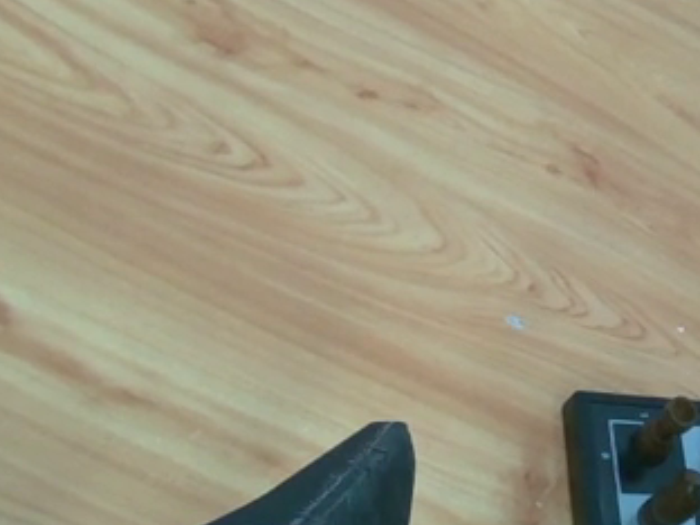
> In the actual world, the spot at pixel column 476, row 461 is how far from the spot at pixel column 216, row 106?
19.8 centimetres.
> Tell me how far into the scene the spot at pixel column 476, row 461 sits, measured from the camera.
38.5 centimetres.
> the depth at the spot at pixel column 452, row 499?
37.4 centimetres.
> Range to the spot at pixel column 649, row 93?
52.3 centimetres.
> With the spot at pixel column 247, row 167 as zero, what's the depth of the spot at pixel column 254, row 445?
-7.1 centimetres.
